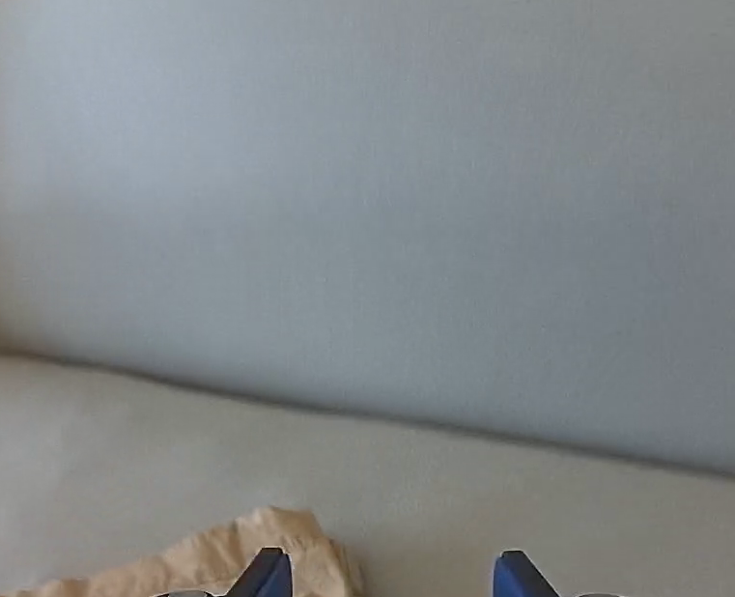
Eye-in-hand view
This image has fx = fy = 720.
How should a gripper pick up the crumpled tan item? Pinch a raised fold gently and lift it slowly.
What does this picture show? It shows a plain pale grey-blue upright surface meeting a beige-grey surface like a sofa seat, with a crumpled tan item at the lower left and two blue gripper fingertips at the bottom edge.
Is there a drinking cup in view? No, there is no cup in view.
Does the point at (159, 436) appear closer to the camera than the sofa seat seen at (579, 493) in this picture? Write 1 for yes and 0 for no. 0
